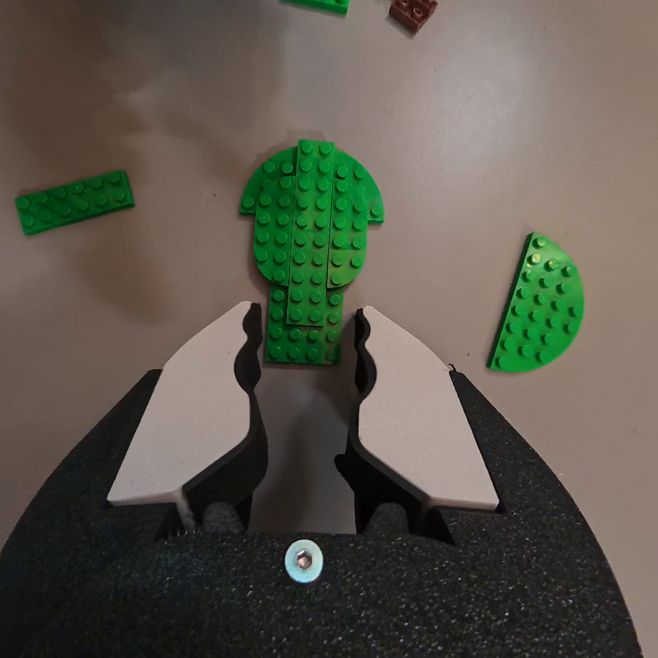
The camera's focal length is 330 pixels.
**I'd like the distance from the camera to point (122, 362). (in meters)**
Depth: 0.138m.

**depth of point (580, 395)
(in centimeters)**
Close to 15.4cm.

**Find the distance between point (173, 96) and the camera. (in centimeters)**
14.8cm from the camera.

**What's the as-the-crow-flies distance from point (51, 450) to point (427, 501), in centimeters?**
15.6cm

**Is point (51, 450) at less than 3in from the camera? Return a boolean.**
false

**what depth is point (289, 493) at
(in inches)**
Depth: 5.5in.

